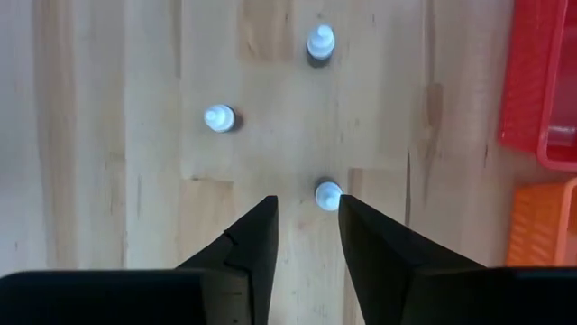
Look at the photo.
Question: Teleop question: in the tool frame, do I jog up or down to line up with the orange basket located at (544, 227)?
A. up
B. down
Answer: B

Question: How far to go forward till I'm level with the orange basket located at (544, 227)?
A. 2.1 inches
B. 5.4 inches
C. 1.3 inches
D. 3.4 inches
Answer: A

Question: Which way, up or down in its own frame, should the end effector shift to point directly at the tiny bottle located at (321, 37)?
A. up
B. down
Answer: A

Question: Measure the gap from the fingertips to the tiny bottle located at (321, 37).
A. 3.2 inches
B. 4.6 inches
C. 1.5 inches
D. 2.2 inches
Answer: B

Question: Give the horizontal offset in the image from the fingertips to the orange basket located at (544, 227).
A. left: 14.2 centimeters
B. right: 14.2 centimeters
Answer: B

